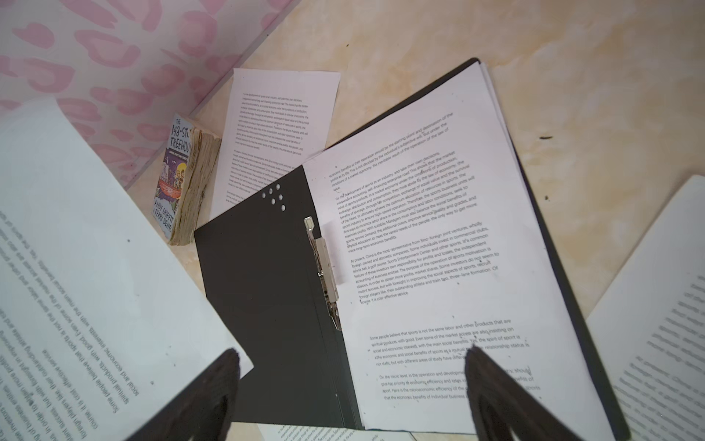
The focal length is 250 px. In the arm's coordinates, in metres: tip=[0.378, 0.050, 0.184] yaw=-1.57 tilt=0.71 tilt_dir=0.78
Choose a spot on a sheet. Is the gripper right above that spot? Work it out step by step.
Sheet: pixel (280, 106)
Where the gripper would land: (438, 279)
Error right in the image ≈ -0.212 m
Error up in the image ≈ 0.206 m
Image right, in the arm's axes = (cos(yaw), sin(yaw)) = (cos(-1.57), sin(-1.57)) = (0.001, -1.000)
Image up, in the arm's axes = (-sin(yaw), cos(yaw)) = (1.000, 0.001)
Move = error right × image right + error up × image up = -0.212 × (0.001, -1.000) + 0.206 × (1.000, 0.001) = (0.206, 0.212) m
Target = tip + move = (0.378, 0.050) + (0.206, 0.212) = (0.584, 0.262) m
Distance to move = √(0.206² + 0.212²) = 0.296 m
Lined up (within 0.02 m)? 0.296 ≥ 0.02, so no
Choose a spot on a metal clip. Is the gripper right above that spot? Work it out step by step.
Metal clip: pixel (319, 247)
Where the gripper would land: (438, 279)
Error right in the image ≈ -0.139 m
Error up in the image ≈ 0.024 m
Image right, in the arm's axes = (cos(yaw), sin(yaw)) = (cos(-1.57), sin(-1.57)) = (0.001, -1.000)
Image up, in the arm's axes = (-sin(yaw), cos(yaw)) = (1.000, 0.001)
Move = error right × image right + error up × image up = -0.139 × (0.001, -1.000) + 0.024 × (1.000, 0.001) = (0.024, 0.139) m
Target = tip + move = (0.378, 0.050) + (0.024, 0.139) = (0.402, 0.189) m
Distance to move = √(0.024² + 0.139²) = 0.141 m
Lined up (within 0.02 m)? 0.141 ≥ 0.02, so no
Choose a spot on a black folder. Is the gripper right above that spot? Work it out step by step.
Black folder: pixel (255, 253)
Where the gripper would land: (438, 279)
Error right in the image ≈ -0.262 m
Error up in the image ≈ 0.009 m
Image right, in the arm's axes = (cos(yaw), sin(yaw)) = (cos(-1.57), sin(-1.57)) = (0.001, -1.000)
Image up, in the arm's axes = (-sin(yaw), cos(yaw)) = (1.000, 0.001)
Move = error right × image right + error up × image up = -0.262 × (0.001, -1.000) + 0.009 × (1.000, 0.001) = (0.009, 0.262) m
Target = tip + move = (0.378, 0.050) + (0.009, 0.262) = (0.387, 0.312) m
Distance to move = √(0.009² + 0.262²) = 0.262 m
Lined up (within 0.02 m)? 0.262 ≥ 0.02, so no
